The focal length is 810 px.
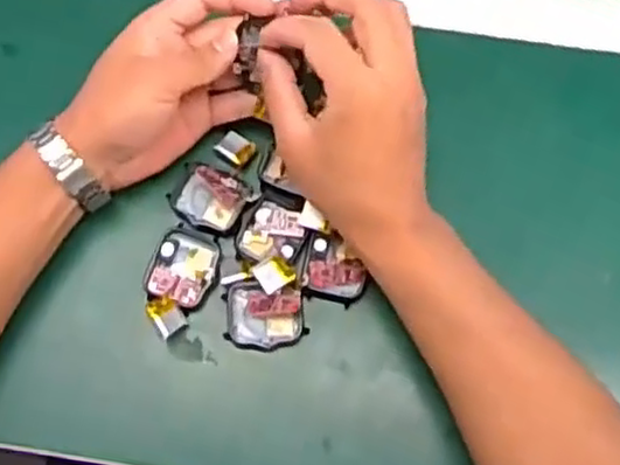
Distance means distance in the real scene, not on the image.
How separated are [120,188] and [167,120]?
0.053m

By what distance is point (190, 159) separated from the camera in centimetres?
49.4

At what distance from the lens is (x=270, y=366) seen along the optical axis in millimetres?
469

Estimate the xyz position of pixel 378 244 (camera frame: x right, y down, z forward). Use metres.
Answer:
(0.036, 0.006, 0.429)

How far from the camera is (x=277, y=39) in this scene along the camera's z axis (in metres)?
0.424

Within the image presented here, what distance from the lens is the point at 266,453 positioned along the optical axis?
454 mm

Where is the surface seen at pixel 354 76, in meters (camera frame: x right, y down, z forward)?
(0.022, -0.077, 0.405)

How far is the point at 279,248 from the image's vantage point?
0.478 meters

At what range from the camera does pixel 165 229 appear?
0.479 metres

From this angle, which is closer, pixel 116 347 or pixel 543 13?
pixel 116 347

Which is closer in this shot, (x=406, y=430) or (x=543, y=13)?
(x=406, y=430)

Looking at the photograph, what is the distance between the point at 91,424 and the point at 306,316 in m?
0.137

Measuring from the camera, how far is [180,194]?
19.22 inches

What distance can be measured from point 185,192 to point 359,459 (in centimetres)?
18.5

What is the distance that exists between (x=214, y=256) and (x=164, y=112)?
0.292 ft

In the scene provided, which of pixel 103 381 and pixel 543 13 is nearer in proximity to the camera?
pixel 103 381

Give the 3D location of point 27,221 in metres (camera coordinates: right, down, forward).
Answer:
(-0.154, -0.006, 0.440)

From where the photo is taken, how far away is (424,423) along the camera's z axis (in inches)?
17.90

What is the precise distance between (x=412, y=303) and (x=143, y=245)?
6.36 inches

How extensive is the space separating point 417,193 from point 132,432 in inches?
8.14

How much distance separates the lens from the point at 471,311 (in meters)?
0.418
